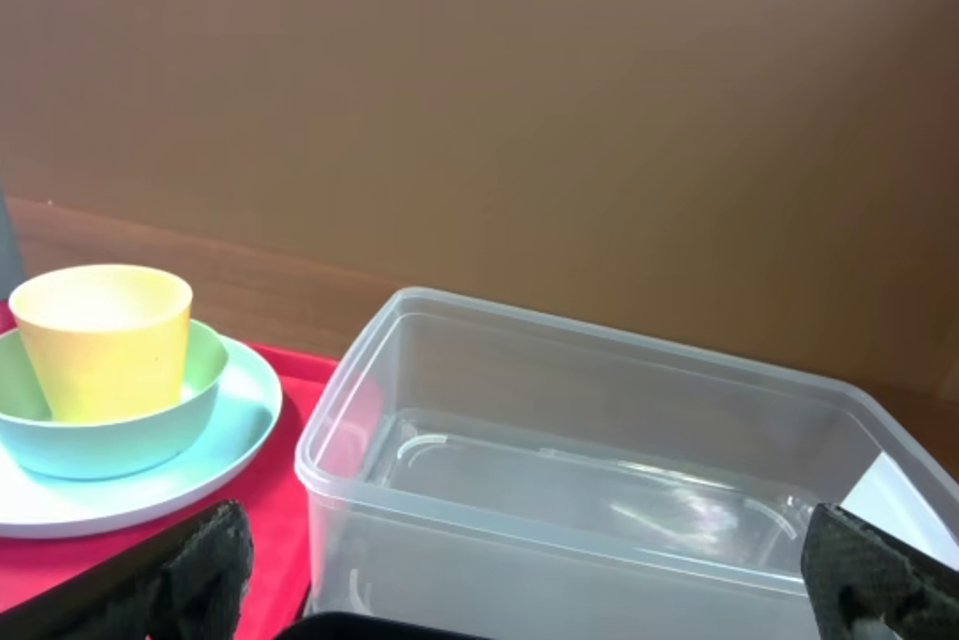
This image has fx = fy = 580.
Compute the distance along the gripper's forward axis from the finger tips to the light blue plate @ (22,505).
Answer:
About 13.7 cm.
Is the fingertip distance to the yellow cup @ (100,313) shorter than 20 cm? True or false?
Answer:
False.
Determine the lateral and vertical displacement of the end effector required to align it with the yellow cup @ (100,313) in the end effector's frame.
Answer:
Left by 22.9 cm, then down by 5.3 cm.
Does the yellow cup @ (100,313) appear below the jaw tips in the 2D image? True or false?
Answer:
False.
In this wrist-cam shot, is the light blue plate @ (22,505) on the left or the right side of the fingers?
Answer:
Left.
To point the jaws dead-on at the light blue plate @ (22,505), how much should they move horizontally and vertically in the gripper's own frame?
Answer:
Left by 24.2 cm, then down by 12.4 cm.
